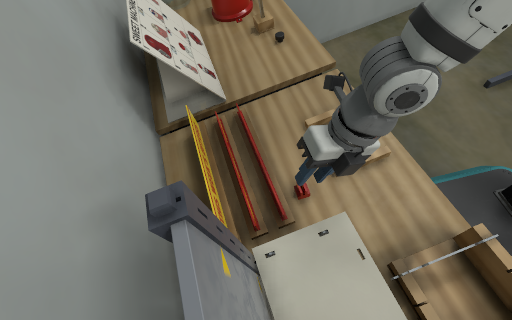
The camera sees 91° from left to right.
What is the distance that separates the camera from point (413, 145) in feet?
4.602

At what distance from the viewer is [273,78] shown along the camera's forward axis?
80.3 centimetres

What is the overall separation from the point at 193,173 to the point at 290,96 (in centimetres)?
37.0

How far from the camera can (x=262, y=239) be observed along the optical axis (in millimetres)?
570

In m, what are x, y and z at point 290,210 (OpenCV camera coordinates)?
(0.079, 0.115, 0.578)

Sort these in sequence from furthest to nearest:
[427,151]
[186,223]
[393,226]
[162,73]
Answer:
[427,151] → [162,73] → [393,226] → [186,223]

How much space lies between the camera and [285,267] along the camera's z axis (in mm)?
404

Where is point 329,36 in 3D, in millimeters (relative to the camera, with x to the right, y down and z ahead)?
(566, -951, 1958)

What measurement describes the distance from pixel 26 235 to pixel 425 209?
659 mm

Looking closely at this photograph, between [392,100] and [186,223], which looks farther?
[392,100]

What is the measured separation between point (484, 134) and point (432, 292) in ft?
4.367

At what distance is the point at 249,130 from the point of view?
71.6 cm

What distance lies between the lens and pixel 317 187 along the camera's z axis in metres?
0.610

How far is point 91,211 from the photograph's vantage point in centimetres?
36.8

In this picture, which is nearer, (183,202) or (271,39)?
(183,202)

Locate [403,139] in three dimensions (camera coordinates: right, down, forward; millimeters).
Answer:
(831, -116, 1432)

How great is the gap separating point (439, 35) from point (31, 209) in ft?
1.444

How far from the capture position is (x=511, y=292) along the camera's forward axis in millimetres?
410

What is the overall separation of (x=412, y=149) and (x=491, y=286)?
3.541 feet

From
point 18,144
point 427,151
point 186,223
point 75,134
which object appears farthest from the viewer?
point 427,151

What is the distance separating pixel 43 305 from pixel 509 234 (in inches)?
49.37

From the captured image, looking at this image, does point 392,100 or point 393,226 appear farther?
point 393,226

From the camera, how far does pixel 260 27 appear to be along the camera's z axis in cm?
91.7
